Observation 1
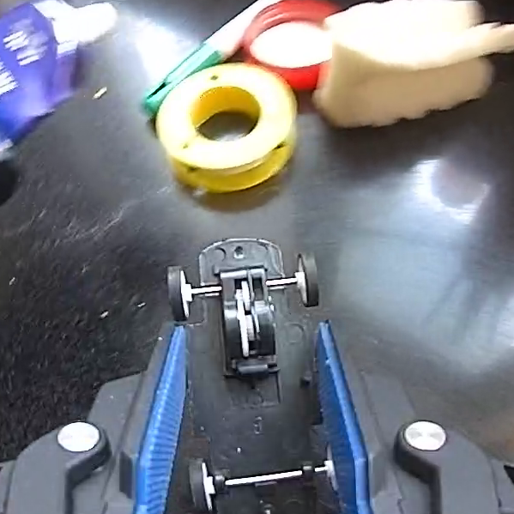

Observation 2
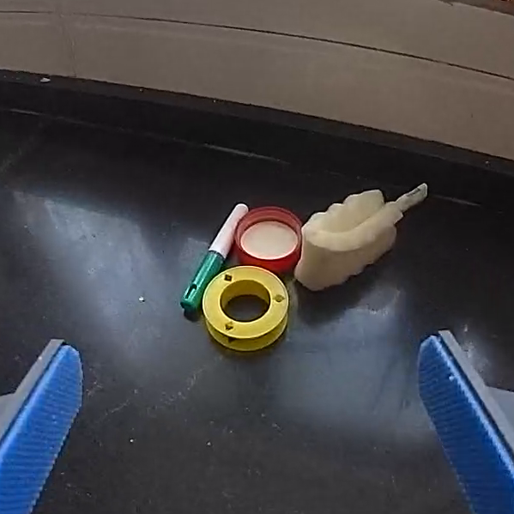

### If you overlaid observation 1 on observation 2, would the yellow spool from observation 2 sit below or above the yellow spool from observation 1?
Below

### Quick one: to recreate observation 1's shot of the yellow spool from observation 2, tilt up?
No

